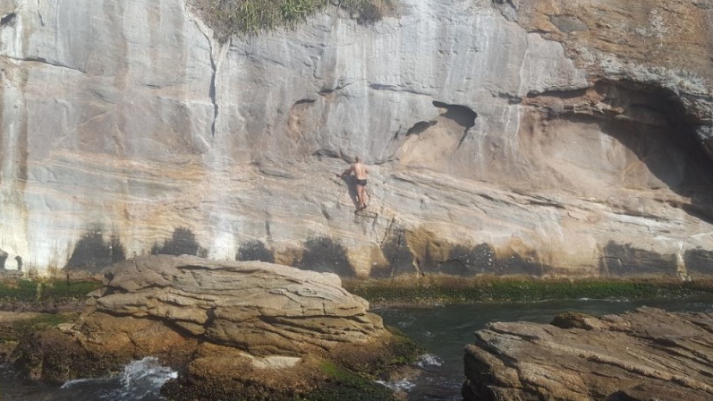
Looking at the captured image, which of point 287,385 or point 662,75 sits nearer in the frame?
point 287,385

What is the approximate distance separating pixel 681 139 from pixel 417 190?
4.43 meters

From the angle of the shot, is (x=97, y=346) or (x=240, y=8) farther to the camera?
(x=240, y=8)

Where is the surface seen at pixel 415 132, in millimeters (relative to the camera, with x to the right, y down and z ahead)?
(923, -1054, 12942)

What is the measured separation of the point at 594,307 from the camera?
11.8 meters

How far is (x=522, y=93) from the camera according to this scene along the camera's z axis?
1267 cm

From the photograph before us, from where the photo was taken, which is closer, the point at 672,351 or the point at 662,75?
the point at 672,351

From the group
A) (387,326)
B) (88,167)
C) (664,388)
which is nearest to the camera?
(664,388)

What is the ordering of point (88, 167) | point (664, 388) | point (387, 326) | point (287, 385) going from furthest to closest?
point (88, 167) > point (387, 326) > point (287, 385) > point (664, 388)

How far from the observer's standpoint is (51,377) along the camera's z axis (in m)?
9.08

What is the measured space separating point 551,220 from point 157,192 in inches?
235

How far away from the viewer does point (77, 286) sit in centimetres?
1174

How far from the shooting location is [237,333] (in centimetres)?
891

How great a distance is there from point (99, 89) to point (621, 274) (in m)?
8.23

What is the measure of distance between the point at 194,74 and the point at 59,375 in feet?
16.4

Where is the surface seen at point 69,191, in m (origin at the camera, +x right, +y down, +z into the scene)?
(-4.06, -0.12, 11.99)

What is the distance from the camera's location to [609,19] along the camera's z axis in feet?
41.3

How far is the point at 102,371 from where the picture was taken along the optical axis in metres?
9.15

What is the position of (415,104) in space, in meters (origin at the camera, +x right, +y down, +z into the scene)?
(0.90, -1.47, 12.66)

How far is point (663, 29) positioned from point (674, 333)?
659cm

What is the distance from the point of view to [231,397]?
8189 millimetres

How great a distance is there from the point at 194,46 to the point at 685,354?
8.23 meters

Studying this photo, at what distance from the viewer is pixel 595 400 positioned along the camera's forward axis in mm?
6793
